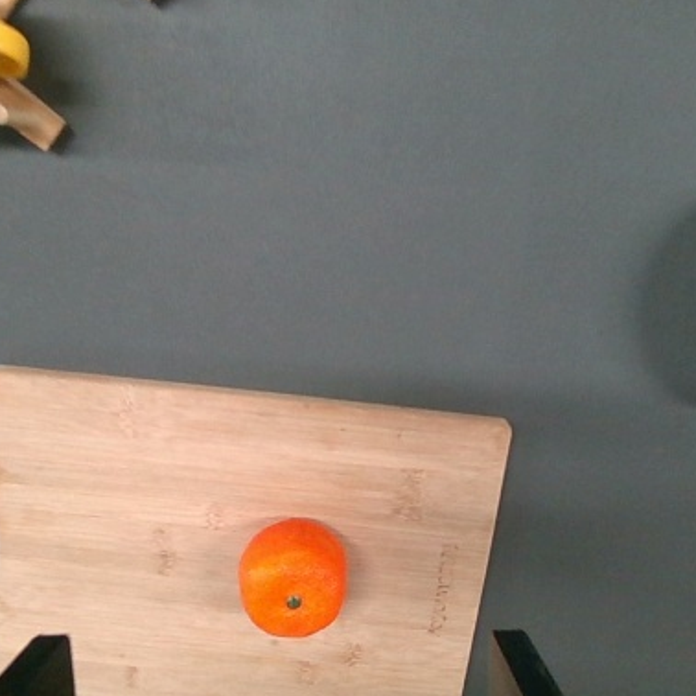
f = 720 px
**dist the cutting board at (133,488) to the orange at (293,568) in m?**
Close to 0.121 meters.

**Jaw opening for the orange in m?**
Somewhere near 0.063 meters.

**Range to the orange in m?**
About 0.418 meters.

